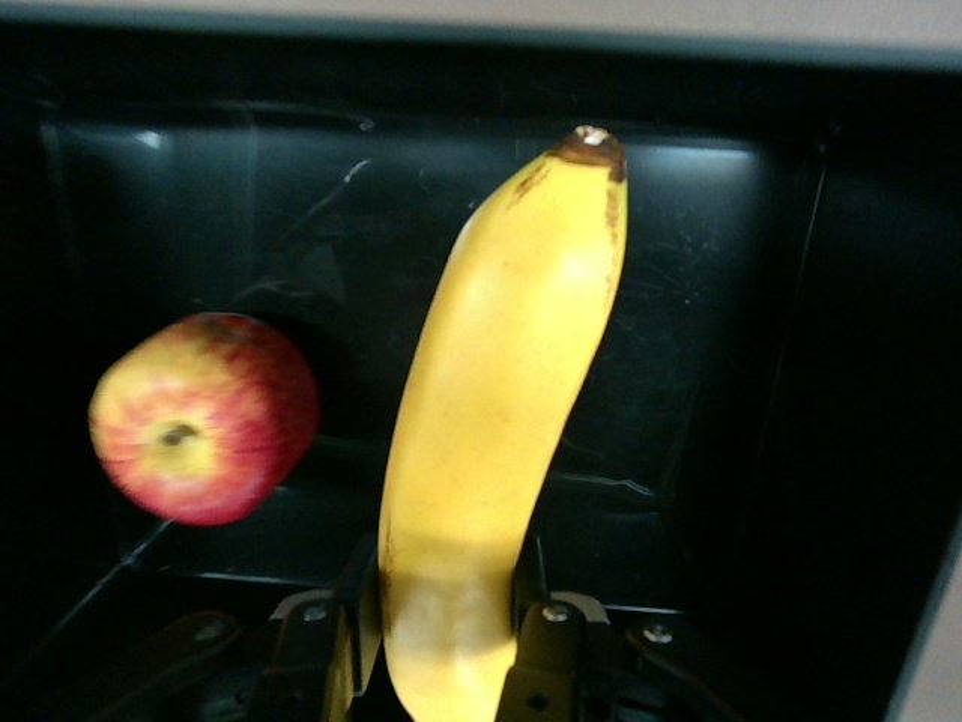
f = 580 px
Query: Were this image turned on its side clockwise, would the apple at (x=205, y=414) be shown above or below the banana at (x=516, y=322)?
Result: above
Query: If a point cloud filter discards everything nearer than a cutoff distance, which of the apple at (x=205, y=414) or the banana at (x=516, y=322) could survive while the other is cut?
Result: the apple
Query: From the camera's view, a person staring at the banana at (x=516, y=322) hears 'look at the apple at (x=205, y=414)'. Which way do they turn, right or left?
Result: left
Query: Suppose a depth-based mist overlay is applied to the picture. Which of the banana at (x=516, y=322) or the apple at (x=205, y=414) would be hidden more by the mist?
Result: the apple
